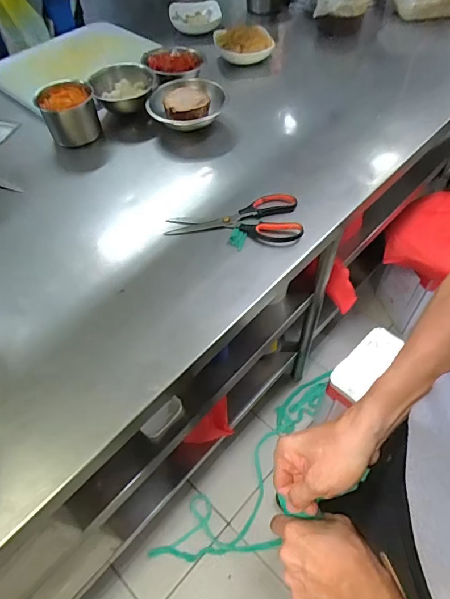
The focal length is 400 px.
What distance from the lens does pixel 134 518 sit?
0.99 m

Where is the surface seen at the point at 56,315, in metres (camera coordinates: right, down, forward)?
(-0.264, 0.025, 0.626)

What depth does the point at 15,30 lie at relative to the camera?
2.18 meters

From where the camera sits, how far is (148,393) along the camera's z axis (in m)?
0.54

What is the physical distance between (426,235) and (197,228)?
0.88 m

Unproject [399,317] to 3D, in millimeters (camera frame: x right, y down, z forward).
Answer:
(648, 69, 1489)

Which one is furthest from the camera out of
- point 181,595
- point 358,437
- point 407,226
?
point 407,226

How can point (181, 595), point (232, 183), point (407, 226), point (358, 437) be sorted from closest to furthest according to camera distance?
point (358, 437), point (232, 183), point (181, 595), point (407, 226)

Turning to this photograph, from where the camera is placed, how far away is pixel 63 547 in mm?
672

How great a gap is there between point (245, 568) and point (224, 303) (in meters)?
0.88

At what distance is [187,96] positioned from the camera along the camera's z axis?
0.86 meters

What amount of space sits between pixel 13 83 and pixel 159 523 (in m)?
1.28

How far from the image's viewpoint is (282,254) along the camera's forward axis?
0.68 meters

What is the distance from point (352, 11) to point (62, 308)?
1.14 metres

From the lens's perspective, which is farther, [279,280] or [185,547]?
[185,547]

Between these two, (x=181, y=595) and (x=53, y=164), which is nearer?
(x=53, y=164)

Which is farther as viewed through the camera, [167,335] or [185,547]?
[185,547]

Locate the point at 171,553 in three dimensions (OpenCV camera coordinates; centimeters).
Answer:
(-15.0, 72.2, 113.3)

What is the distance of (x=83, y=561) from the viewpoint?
2.679ft

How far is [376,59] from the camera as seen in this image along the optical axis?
4.217 ft

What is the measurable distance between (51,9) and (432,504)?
8.796 feet

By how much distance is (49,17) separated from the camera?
2.18 m

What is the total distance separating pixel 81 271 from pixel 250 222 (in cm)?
30.1
